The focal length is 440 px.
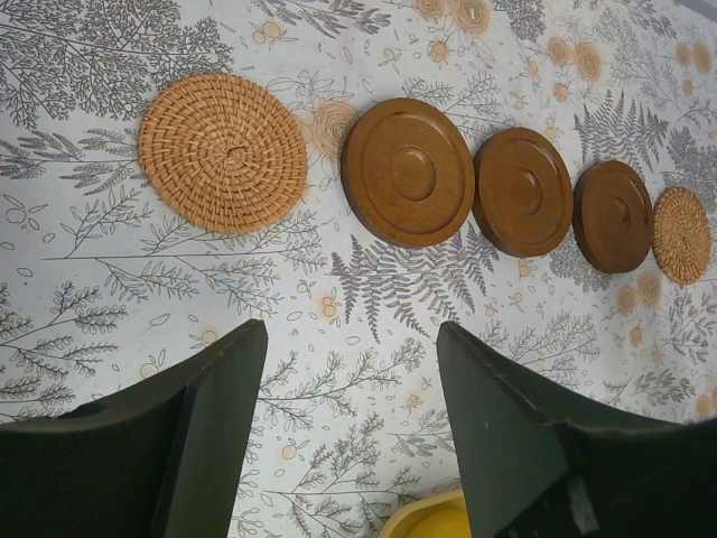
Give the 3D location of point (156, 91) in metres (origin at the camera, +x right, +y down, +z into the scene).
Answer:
(-0.120, -0.107, 0.251)

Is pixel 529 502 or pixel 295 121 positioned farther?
pixel 295 121

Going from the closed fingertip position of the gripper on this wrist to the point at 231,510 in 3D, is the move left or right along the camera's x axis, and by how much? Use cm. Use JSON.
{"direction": "left", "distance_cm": 3.0}

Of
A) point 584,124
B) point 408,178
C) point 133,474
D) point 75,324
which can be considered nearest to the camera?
point 133,474

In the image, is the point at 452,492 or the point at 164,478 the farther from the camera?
the point at 452,492

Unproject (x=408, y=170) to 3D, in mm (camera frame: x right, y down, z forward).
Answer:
(34, -76, 317)

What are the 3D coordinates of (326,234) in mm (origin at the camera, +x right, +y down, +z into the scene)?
(-23, -27, 294)

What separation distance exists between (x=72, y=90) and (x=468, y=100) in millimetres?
277

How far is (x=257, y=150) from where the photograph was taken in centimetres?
27.1

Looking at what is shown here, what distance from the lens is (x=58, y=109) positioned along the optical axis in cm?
23.0

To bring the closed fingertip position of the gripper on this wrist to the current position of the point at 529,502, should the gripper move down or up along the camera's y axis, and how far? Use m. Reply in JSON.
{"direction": "down", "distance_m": 0.020}

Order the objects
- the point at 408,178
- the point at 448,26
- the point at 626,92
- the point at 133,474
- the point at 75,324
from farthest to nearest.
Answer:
the point at 626,92 → the point at 448,26 → the point at 408,178 → the point at 75,324 → the point at 133,474

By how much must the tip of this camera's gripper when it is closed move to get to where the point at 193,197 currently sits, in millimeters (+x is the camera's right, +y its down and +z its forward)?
(-94, -64, 104)

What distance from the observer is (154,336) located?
0.803 feet

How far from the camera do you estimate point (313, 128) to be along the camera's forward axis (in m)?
0.294

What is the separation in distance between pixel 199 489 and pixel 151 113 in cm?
22.4

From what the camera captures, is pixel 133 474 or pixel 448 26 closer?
pixel 133 474

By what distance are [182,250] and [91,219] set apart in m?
0.049

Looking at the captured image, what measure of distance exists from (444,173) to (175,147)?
187 mm

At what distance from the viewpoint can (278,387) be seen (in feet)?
0.900

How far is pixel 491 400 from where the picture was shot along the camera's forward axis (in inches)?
3.68

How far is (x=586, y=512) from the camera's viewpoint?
0.060 meters

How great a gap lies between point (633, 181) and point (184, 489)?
0.478 m

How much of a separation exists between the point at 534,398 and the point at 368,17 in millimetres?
318

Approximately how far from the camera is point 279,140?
0.278 metres

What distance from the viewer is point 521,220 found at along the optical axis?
0.360 metres

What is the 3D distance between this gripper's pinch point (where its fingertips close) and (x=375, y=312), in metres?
0.159
